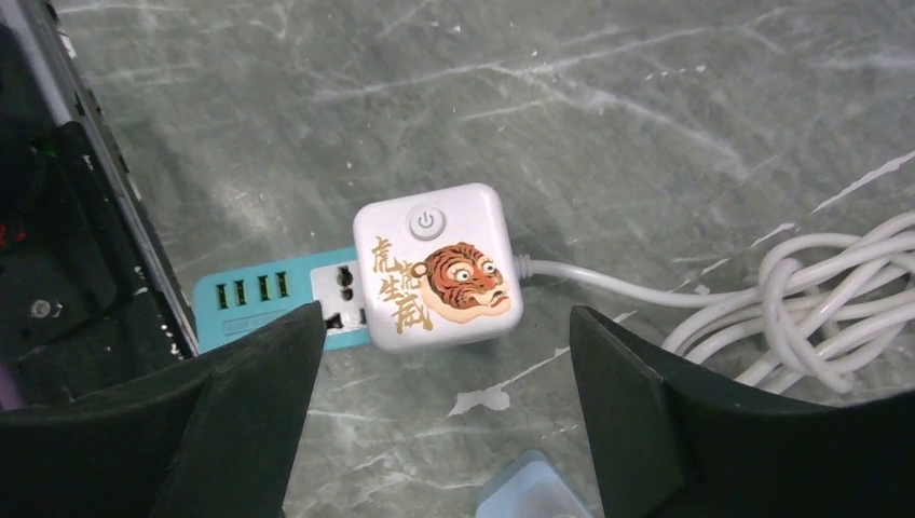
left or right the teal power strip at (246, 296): Left.
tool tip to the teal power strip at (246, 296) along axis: 5.3 cm.
